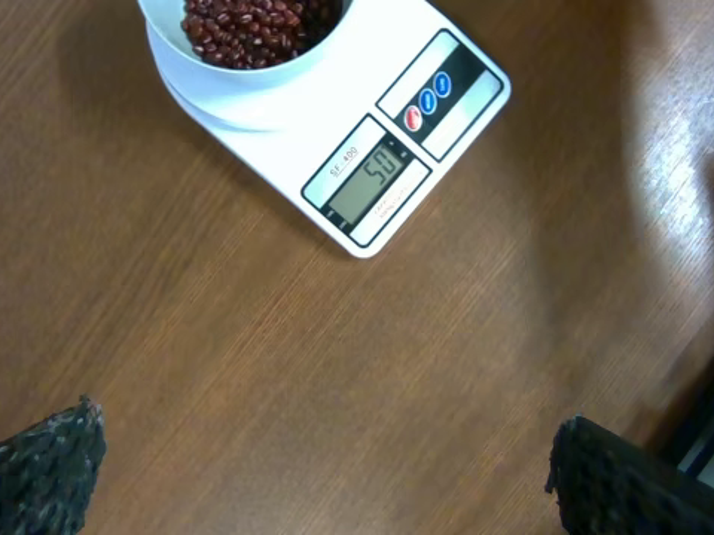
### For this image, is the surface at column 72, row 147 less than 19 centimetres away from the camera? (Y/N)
N.

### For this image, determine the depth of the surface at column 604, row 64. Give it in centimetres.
33.4 centimetres.

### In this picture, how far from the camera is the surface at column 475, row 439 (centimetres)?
32.0 centimetres.

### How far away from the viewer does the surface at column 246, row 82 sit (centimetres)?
26.6 centimetres.

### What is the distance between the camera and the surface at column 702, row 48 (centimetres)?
33.6 centimetres.

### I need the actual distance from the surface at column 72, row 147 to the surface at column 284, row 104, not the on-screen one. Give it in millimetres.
156 millimetres.

